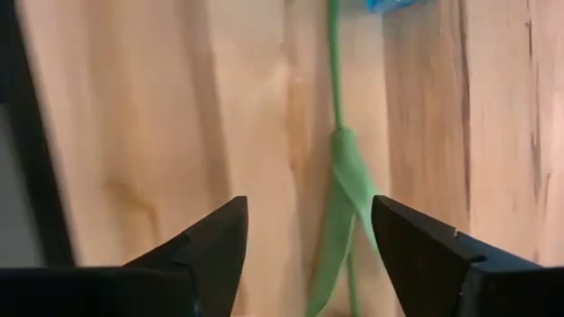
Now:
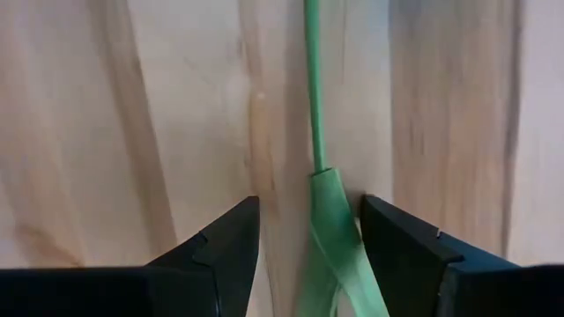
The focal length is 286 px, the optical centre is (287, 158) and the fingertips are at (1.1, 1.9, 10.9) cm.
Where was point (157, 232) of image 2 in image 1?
[215, 187]
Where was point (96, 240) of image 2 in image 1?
[168, 194]
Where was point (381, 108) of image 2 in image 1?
[379, 96]
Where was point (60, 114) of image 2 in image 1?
[149, 94]
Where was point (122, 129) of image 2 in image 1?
[195, 106]
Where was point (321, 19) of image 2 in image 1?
[339, 28]
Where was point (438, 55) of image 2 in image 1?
[416, 53]
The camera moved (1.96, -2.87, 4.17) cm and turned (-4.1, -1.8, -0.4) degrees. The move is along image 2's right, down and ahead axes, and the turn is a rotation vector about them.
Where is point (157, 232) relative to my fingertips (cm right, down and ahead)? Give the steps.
Same point in image 1: (215, 187)
Lens distortion: small
Corrected for the turn = (215, 187) rotated by (4.1, 1.8, 0.4) degrees = (225, 166)
Disparity in x = 225 − 157 = 68 px
Pixels from centre = 225 − 287 = -62 px
Depth = (focal length × move right − pixels from centre × move ahead) ÷ disparity = (286 × 1.96 − (-62) × 4.17) ÷ 68 = (560.56 − (-258.54)) ÷ 68 = 819.1 ÷ 68 = 12.0 cm
Right of the camera = (x − centre x) × depth ÷ focal length = (157 − 287) × 12.0 ÷ 286 = -5.5 cm
Down from the camera = (y − centre y) × depth ÷ focal length = (232 − 158) × 12.0 ÷ 286 = 3.1 cm
From the fingertips = (right, down, depth) − fingertips = (-5.5, 3.1, 12.0) − (1.1, 1.9, 10.9) = (-6.6, 1.2, 1.1) cm
Is that point where the fingertips would close? no
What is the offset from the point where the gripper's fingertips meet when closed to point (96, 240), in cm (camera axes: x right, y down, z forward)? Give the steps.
Same point in image 1: (168, 194)
Lens distortion: small
Corrected for the turn = (168, 194) rotated by (4.1, 1.8, 0.4) degrees = (179, 172)
Disparity in x = 179 − 96 = 83 px
Pixels from centre = 179 − 287 = -108 px
Depth = (focal length × move right − pixels from centre × move ahead) ÷ disparity = (286 × 1.96 − (-108) × 4.17) ÷ 83 = (560.56 − (-450.36)) ÷ 83 = 1010.92 ÷ 83 = 12.2 cm
Right of the camera = (x − centre x) × depth ÷ focal length = (96 − 287) × 12.2 ÷ 286 = -8.1 cm
Down from the camera = (y − centre y) × depth ÷ focal length = (240 − 158) × 12.2 ÷ 286 = 3.5 cm
From the fingertips = (right, down, depth) − fingertips = (-8.1, 3.5, 12.2) − (1.1, 1.9, 10.9) = (-9.2, 1.6, 1.3) cm
Is that point where the fingertips would close? no
